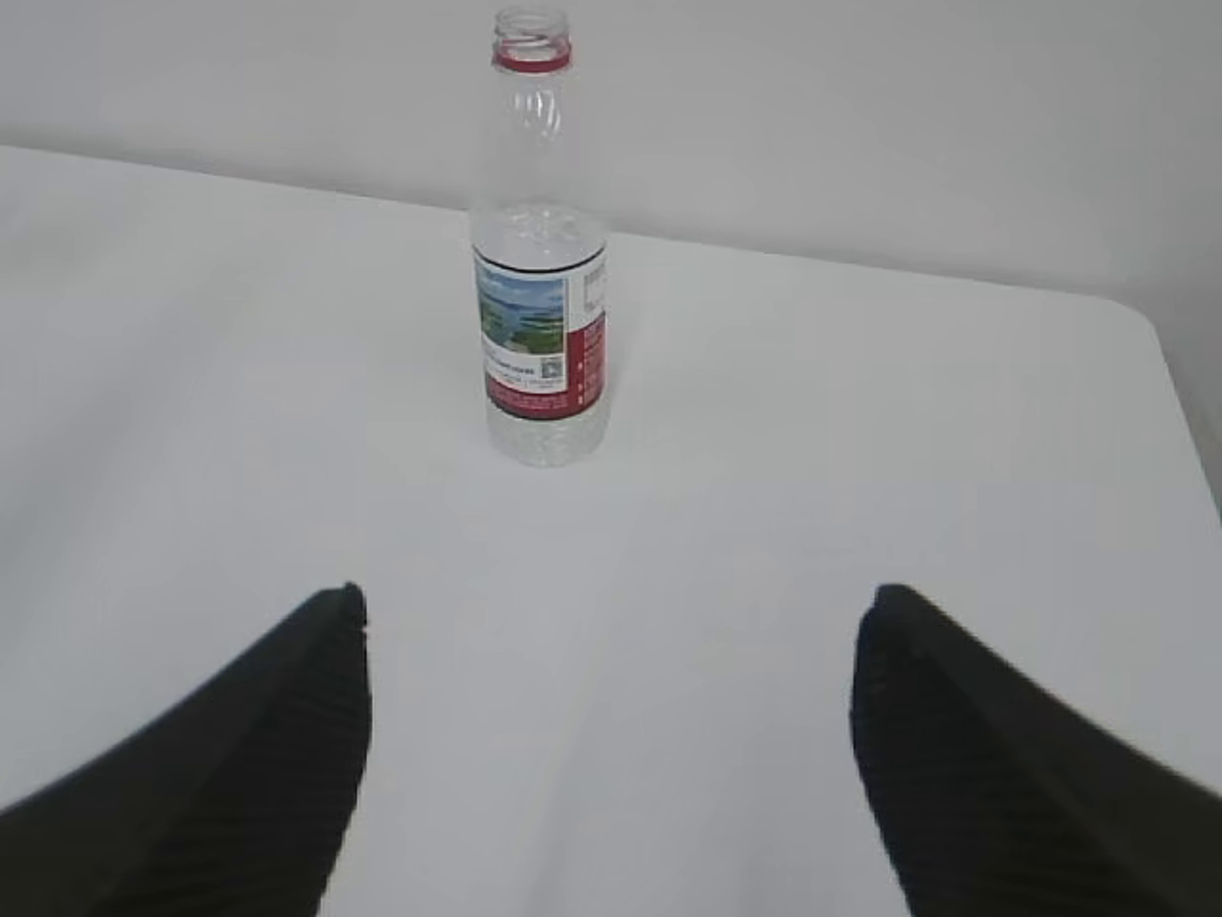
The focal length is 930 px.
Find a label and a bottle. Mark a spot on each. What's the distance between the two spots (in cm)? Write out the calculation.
Label: at (541, 316), depth ≈ 42.9 cm
Bottle: at (541, 249), depth ≈ 41.0 cm
Difference in the image plane ≈ 2.7 cm
Depth difference = 42.9 - 41.0 = 1.9 cm
Straight-line distance = √(difference in the image plane² + depth difference²) = √(2.7² + 1.9²) = 3.3 cm
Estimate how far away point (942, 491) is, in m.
0.49
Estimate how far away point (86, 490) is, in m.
0.48
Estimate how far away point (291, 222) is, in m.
0.67
